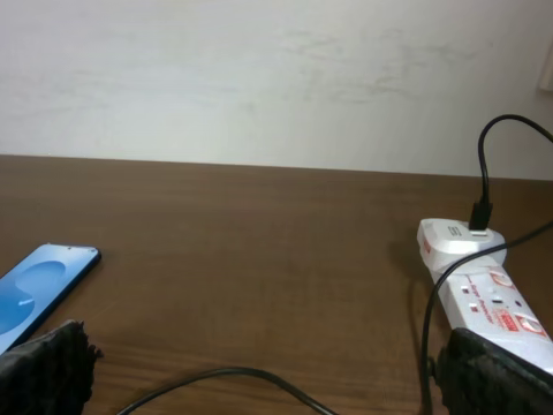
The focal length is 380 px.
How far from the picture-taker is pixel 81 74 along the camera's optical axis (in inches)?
22.93

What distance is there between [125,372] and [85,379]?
0.21 metres

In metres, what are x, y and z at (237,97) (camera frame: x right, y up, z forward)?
(-0.060, 0.171, 0.578)

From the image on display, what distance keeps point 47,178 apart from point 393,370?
1.857 feet

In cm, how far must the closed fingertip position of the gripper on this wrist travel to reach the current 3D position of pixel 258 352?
22.0

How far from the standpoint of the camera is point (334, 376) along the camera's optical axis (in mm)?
282

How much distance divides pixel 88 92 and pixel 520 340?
0.65 meters

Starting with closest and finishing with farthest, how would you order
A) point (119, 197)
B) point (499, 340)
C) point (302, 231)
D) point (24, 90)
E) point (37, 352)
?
1. point (37, 352)
2. point (499, 340)
3. point (302, 231)
4. point (119, 197)
5. point (24, 90)

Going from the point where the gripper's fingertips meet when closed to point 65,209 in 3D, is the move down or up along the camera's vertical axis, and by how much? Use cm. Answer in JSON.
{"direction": "up", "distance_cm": 3.2}

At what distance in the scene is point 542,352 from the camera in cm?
27.5

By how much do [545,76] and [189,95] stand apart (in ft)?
1.68

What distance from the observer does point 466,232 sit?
35.0 cm

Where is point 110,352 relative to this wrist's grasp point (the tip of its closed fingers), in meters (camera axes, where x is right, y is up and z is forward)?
(-0.131, -0.081, 0.201)

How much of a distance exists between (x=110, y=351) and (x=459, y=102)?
0.55 meters

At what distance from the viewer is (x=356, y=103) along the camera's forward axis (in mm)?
567

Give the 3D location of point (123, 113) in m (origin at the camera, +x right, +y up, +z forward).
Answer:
(-0.251, 0.155, 0.608)

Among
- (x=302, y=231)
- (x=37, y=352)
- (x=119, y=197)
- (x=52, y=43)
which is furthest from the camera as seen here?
(x=52, y=43)

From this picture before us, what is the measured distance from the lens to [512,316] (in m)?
0.30

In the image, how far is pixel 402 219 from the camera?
485mm

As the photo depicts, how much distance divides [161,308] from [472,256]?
28.3 cm

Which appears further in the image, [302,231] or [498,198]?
[498,198]

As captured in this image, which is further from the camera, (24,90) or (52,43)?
(24,90)

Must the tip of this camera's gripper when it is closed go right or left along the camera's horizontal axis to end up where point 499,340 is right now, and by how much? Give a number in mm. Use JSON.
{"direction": "right", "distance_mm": 169}

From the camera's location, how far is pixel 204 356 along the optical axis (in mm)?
294

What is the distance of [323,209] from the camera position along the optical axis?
506 mm

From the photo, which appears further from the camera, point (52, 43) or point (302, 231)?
point (52, 43)

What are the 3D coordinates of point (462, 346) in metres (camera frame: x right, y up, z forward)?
(0.043, -0.032, 0.087)
